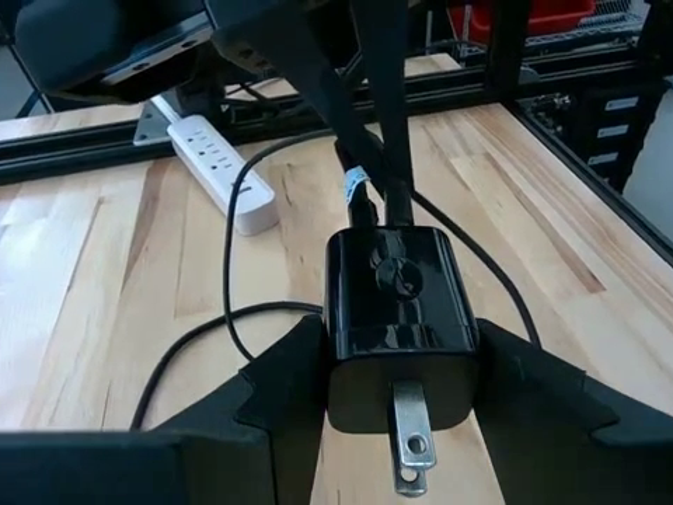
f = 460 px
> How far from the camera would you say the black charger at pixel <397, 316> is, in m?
around 0.092m
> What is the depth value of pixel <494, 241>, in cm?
around 38.5cm
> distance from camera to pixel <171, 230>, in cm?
around 43.8cm
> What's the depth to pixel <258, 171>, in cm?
around 50.0cm
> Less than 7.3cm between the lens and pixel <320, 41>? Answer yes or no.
no
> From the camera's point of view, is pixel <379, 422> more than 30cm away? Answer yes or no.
no
